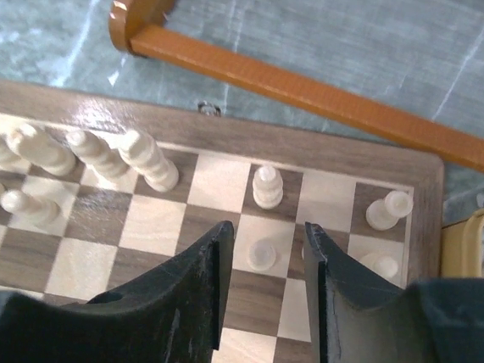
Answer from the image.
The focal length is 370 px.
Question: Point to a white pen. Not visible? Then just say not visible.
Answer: not visible

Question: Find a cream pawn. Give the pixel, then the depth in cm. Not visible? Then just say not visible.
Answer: (260,254), 20 cm

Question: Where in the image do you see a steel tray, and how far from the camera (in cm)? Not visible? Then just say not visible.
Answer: not visible

